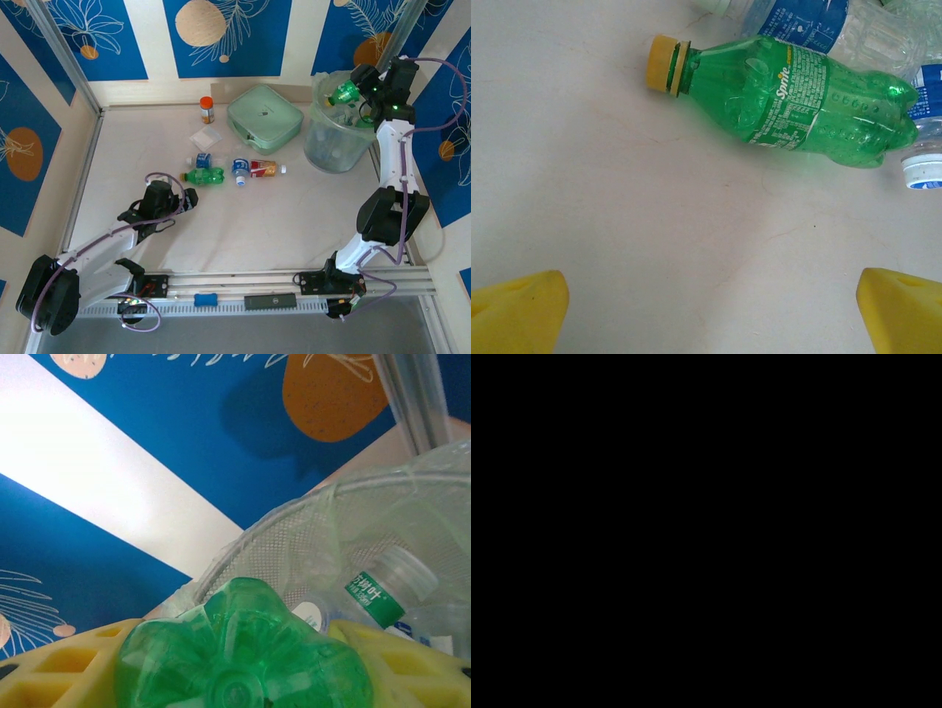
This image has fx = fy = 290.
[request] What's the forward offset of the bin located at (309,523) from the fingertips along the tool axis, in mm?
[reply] about 116 millimetres
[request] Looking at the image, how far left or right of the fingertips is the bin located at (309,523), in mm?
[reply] right by 51 millimetres
